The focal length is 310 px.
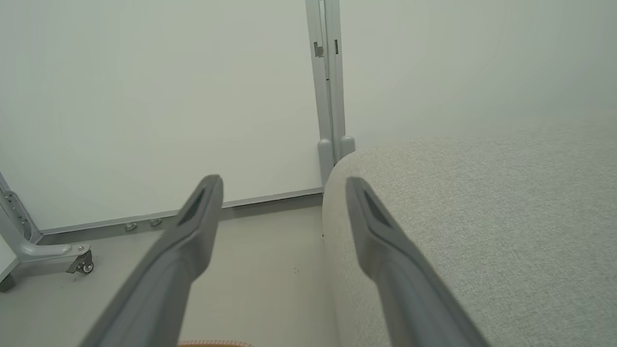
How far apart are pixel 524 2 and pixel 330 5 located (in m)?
0.478

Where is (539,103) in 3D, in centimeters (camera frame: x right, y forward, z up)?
(64.1, 91.5, 19.5)

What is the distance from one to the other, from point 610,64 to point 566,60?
0.140 metres

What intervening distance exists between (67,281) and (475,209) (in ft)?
3.322

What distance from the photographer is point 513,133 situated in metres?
0.501

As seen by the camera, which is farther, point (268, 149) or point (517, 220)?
point (268, 149)

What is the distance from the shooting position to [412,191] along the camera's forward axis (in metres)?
0.418

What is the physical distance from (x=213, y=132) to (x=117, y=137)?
0.879 feet

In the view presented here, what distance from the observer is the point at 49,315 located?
0.715 metres

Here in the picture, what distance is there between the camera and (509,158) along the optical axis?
43.7 centimetres

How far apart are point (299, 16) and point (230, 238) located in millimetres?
635

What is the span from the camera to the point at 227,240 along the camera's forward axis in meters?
0.900

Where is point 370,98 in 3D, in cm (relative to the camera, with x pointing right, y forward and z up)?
(16.4, 84.6, 20.0)

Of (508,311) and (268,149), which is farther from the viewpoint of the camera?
(268,149)

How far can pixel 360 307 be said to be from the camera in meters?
0.341

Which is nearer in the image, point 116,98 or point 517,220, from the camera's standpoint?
point 517,220

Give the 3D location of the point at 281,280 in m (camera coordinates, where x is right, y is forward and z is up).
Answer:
(-0.065, 0.752, -0.258)

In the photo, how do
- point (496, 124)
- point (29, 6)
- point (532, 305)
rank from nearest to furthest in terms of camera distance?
point (532, 305) → point (496, 124) → point (29, 6)

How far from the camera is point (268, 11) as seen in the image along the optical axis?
2.354 feet

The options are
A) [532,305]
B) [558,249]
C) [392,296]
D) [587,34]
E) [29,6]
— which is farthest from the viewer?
[587,34]

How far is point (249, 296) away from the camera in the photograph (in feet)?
2.367

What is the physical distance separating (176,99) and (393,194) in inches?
24.41

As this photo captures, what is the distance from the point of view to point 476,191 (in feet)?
1.277
